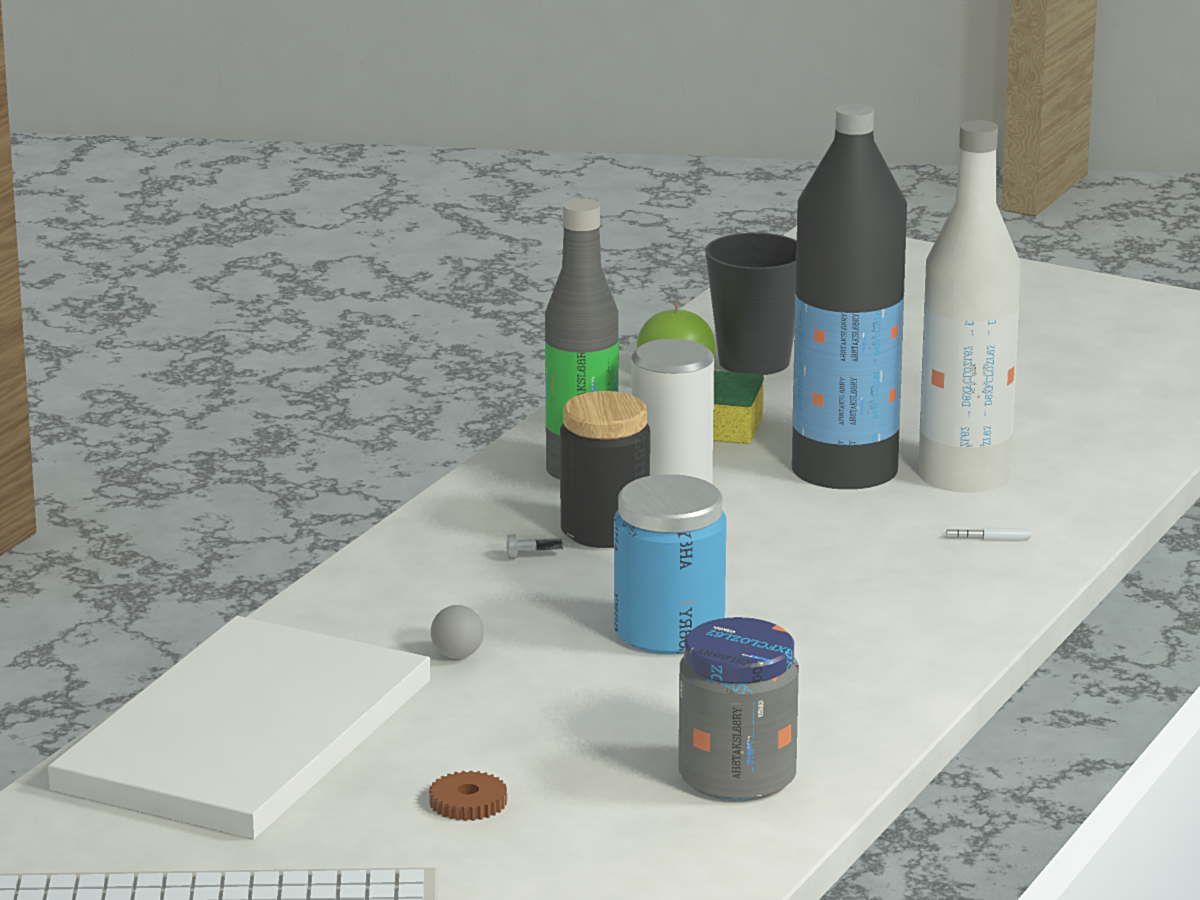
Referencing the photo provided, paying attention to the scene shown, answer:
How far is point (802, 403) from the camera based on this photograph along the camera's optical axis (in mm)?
3056

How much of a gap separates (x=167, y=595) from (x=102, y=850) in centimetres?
220.1

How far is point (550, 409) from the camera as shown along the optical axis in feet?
10.06

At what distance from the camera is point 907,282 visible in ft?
11.46

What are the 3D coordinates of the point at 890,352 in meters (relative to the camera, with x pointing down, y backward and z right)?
(-0.079, -3.030, 0.234)

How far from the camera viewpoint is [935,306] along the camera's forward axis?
118.52 inches

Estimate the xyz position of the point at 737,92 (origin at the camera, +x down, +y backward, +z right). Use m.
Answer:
(-0.589, -6.191, 0.227)

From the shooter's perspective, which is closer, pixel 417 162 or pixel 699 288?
pixel 699 288

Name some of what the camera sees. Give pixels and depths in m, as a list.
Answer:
- jar (738, 709): 2.552 m

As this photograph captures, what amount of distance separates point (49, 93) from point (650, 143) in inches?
40.06

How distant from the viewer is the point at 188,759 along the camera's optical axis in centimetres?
260.1

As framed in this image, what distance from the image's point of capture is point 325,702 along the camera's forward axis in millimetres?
2678

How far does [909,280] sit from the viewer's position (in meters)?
3.50

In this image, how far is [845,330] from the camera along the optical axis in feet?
9.87

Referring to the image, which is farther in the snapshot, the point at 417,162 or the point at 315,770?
the point at 417,162

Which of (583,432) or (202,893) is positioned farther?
(583,432)

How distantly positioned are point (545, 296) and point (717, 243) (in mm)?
2368

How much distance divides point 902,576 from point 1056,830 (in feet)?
4.34
